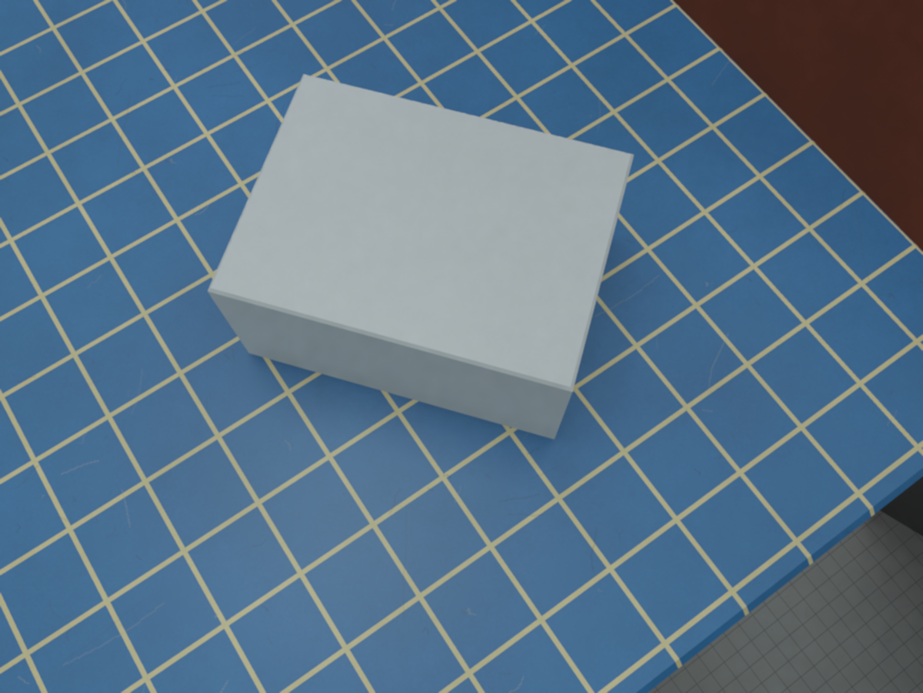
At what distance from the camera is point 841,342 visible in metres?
0.25

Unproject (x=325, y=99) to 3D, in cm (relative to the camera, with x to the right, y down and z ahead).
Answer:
(-3.7, -6.7, 23.1)

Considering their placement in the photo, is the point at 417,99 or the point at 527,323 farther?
the point at 417,99

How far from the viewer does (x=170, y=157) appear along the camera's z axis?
0.28 m

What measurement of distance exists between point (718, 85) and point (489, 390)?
14.6cm

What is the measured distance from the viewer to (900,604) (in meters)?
1.11

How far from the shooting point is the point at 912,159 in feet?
1.52

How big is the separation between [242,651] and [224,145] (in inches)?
6.25

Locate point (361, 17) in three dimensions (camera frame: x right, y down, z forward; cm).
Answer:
(-3.6, -11.6, 29.9)

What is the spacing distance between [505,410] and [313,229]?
0.07 m

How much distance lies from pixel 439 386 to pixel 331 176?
0.06 metres

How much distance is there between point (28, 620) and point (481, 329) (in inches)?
5.69

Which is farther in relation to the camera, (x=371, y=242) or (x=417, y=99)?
(x=417, y=99)

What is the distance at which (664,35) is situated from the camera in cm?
29.5

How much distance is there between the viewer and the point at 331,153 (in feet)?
0.74

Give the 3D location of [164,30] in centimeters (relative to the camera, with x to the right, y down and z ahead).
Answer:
(-10.5, -11.1, 29.7)

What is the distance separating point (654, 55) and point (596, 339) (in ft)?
0.36

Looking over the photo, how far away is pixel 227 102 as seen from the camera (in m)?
0.29

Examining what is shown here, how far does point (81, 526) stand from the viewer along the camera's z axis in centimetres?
23.5

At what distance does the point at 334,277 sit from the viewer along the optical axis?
212 millimetres
